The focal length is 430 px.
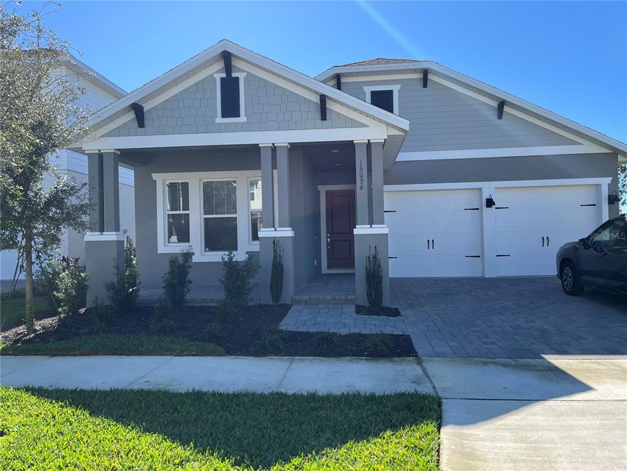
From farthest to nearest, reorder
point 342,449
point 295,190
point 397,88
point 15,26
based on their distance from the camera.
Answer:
1. point 397,88
2. point 295,190
3. point 15,26
4. point 342,449

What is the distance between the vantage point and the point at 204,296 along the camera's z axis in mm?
9219

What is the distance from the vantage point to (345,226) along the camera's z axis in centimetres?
1370

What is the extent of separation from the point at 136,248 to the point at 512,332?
8893 mm

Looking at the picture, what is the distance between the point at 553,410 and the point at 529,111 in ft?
33.6

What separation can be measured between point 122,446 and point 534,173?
1225 centimetres

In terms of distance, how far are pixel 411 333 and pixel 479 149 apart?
25.3 ft

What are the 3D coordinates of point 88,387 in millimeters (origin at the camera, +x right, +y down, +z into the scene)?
(-2499, 1683, 4785)

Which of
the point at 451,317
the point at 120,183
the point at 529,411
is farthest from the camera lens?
the point at 120,183

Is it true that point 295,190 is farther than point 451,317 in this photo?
Yes

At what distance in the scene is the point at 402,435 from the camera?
351 centimetres

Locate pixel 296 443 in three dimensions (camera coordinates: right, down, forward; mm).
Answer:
(-133, 1636, 3402)

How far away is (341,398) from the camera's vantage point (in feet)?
13.9

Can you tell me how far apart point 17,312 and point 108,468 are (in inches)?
283

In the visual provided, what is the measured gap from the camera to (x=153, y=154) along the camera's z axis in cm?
1086

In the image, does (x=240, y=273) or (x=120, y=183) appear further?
(x=120, y=183)

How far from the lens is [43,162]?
675cm

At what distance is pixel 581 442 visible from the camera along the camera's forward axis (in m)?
3.43

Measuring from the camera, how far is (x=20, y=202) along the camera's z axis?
668cm

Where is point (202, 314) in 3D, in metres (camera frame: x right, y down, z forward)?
(-2.08, 1.48, 8.05)

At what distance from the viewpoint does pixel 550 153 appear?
12.2 m

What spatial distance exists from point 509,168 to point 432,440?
10653 mm

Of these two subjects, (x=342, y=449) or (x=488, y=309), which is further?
(x=488, y=309)
